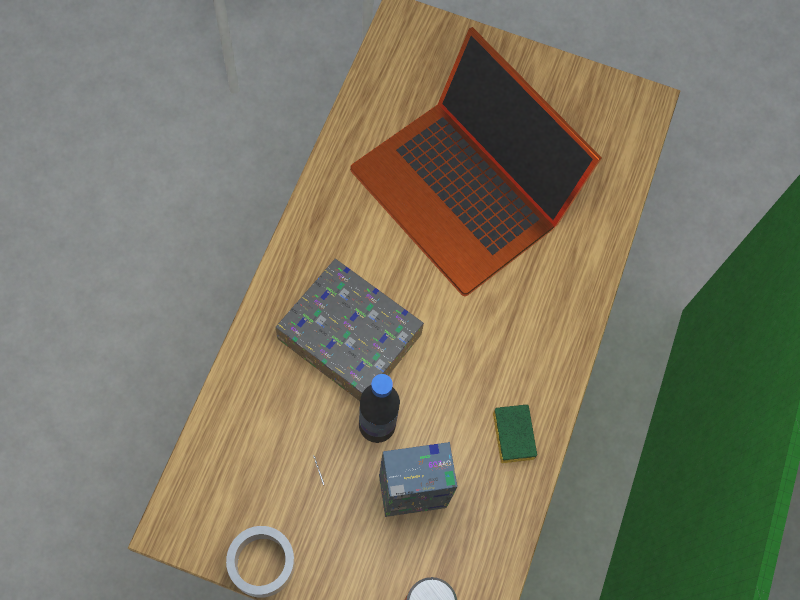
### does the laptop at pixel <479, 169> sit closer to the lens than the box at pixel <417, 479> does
No.

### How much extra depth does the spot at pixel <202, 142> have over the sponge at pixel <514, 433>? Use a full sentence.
The additional distance from the camera to the spot at pixel <202, 142>, beyond the sponge at pixel <514, 433>, is 1.23 m.

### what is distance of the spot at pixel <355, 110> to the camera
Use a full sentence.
The estimated depth of the spot at pixel <355, 110> from the camera is 1.90 m.

